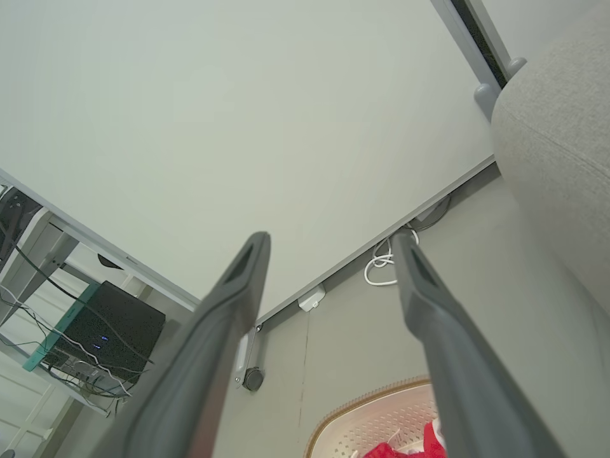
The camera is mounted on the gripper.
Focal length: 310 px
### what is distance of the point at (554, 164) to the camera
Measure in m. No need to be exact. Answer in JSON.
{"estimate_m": 0.26}

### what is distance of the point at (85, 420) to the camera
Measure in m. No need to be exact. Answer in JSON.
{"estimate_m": 2.01}

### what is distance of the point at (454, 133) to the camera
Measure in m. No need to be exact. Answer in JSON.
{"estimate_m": 0.67}

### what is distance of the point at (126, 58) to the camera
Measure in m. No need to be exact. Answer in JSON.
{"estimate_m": 0.62}

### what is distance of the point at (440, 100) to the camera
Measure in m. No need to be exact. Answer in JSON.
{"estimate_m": 0.63}

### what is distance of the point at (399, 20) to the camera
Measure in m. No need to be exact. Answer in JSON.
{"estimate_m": 0.56}

